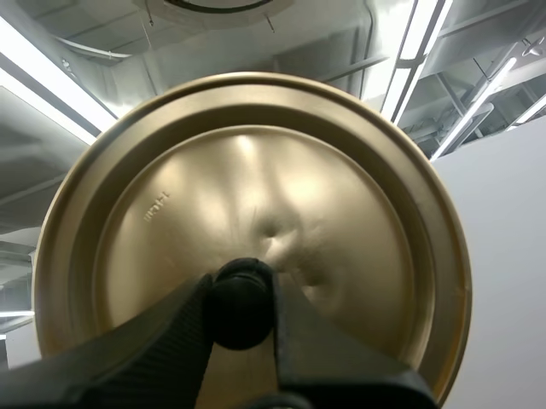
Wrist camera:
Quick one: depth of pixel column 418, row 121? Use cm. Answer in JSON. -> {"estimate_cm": 426.2}
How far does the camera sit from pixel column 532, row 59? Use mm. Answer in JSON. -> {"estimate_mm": 2903}
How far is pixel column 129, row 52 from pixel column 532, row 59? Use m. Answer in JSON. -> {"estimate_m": 3.316}
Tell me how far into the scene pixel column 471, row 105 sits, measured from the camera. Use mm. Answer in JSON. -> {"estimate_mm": 3561}
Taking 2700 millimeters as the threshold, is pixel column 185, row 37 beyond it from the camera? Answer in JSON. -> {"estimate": false}
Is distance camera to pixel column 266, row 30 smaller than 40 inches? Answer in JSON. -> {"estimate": false}
